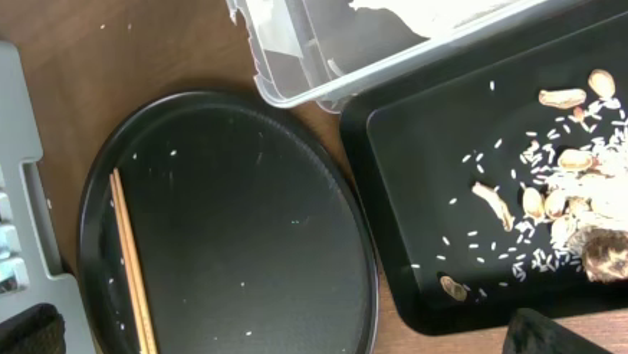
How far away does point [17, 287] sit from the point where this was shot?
51.4 centimetres
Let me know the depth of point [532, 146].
34.6 centimetres
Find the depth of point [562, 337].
8.2 centimetres
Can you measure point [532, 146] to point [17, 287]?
54.5 centimetres
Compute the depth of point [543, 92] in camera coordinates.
33.9 centimetres
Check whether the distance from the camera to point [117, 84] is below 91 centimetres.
Yes
